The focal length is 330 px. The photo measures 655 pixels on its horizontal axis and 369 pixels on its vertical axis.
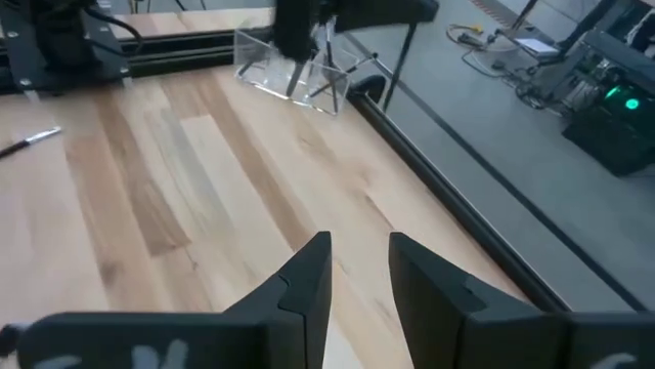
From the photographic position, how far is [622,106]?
2092 millimetres

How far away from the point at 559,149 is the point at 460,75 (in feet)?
2.900

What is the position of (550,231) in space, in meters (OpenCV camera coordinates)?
(1.156, 0.236, 1.717)

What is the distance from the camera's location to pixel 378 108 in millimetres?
544

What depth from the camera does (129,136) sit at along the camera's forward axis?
40.9 centimetres

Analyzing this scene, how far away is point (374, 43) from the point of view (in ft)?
8.459

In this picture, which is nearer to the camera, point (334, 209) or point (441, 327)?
point (441, 327)

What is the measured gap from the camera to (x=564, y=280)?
1.532 m

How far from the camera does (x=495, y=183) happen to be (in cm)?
185.5

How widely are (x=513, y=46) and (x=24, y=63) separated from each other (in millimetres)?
3586

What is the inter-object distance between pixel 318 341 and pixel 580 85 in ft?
10.455

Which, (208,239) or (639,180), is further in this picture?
(639,180)

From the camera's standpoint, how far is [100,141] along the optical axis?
394 mm

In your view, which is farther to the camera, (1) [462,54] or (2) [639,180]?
(1) [462,54]

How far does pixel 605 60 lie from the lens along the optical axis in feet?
7.399

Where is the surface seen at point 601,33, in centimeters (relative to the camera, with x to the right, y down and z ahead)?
(185.5, -103.5, 223.6)

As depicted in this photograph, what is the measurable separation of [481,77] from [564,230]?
1422mm
